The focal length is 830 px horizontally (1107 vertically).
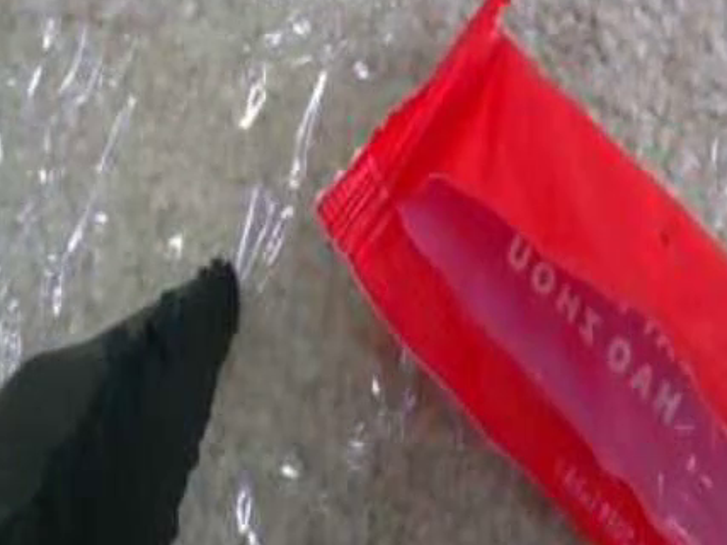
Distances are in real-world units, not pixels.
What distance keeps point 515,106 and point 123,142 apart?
0.061m

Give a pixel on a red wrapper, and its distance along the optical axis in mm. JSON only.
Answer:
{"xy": [717, 479], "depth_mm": 103}

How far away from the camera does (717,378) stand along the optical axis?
10.2 centimetres

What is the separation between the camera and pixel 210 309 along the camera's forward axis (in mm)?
120

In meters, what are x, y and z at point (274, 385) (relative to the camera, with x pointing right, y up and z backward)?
(-0.012, -0.013, -0.126)

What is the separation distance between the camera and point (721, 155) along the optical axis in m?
0.128

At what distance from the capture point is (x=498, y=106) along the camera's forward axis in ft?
0.372

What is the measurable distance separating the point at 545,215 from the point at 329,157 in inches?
1.50

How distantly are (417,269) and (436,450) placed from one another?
23 millimetres

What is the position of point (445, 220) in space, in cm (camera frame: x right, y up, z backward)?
(1.1, 0.5, -10.9)

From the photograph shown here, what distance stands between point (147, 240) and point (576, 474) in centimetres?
6.9

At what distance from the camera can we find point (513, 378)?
0.367ft

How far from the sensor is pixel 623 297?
0.348 feet

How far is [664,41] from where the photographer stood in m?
0.133

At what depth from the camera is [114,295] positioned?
131mm

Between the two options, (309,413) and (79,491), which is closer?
(79,491)

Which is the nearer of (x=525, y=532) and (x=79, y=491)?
(x=79, y=491)
